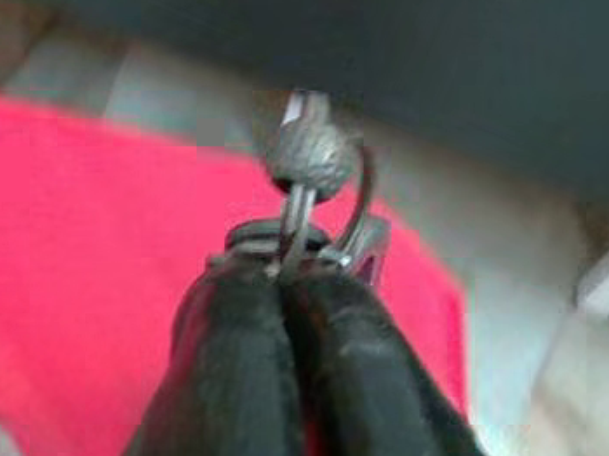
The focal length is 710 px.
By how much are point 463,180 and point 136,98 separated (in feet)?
1.446

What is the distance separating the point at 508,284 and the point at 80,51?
2.036 feet

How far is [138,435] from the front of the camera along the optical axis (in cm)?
6.2

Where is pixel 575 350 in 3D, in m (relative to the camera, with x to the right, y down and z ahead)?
(0.312, 0.143, 0.829)

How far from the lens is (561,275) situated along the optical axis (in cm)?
89.7

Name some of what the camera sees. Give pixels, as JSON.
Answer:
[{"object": "metal key ring", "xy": [303, 169]}]

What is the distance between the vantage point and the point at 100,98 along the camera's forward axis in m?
0.875

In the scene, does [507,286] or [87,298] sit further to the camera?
[507,286]

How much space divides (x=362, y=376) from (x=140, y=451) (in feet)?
0.069

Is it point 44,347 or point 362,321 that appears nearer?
point 362,321

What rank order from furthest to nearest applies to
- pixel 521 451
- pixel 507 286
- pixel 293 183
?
pixel 507 286
pixel 521 451
pixel 293 183

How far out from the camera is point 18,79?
0.856m

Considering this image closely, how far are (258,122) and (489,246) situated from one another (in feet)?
1.091

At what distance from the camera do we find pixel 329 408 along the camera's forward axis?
63 mm

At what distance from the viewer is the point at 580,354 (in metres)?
0.827

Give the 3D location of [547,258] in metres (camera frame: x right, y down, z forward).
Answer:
(0.304, 0.040, 0.909)

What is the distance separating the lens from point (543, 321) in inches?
33.27

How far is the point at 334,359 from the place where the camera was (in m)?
0.067
